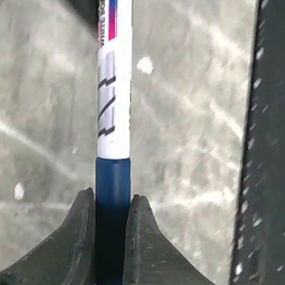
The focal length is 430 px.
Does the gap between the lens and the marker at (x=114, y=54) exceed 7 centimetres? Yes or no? yes
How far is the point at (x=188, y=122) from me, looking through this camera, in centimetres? 26.6
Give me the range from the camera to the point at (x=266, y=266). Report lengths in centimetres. 26.8
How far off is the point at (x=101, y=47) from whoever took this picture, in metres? 0.125
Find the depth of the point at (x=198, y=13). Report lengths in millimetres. 279
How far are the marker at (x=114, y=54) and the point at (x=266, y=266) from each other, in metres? 0.198
